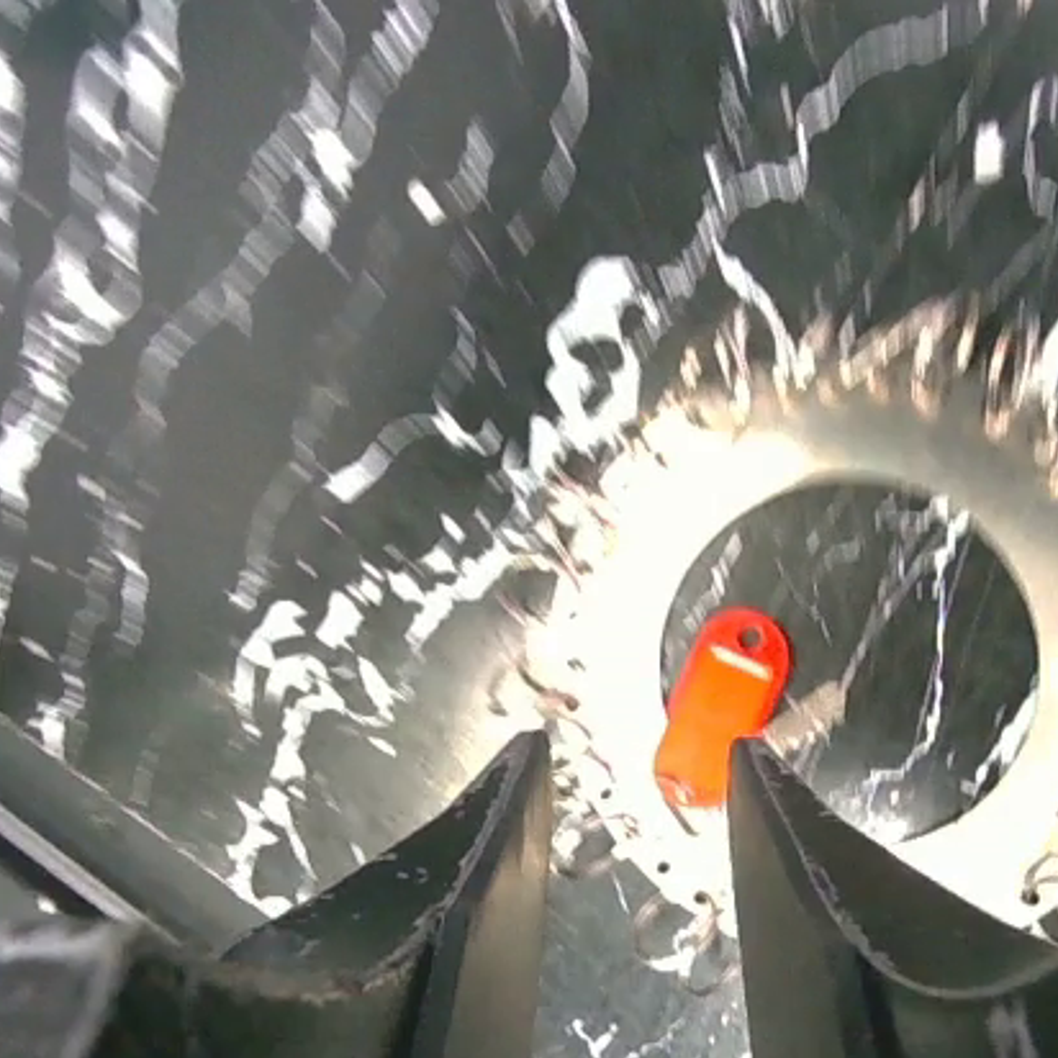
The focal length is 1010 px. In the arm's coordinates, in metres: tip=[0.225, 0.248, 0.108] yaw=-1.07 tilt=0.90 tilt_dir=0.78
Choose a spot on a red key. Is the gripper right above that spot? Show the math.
Red key: pixel (720, 697)
Where the gripper would land: (766, 705)
Error right in the image ~ -0.012 m
Error up in the image ~ 0.002 m
Image right, in the arm's axes = (cos(yaw), sin(yaw)) = (cos(-1.07), sin(-1.07)) = (0.480, -0.877)
Image up, in the arm's axes = (-sin(yaw), cos(yaw)) = (0.877, 0.480)
Move = error right * image right + error up * image up = -0.012 * (0.480, -0.877) + 0.002 * (0.877, 0.480) = (-0.004, 0.011) m
Goal = tip + move = (0.225, 0.248) + (-0.004, 0.011) = (0.221, 0.259) m
Length of the move = sqrt((-0.004)**2 + 0.011**2) = 0.012 m
Lined up (within 0.02 m)? 0.012 < 0.02, so yes
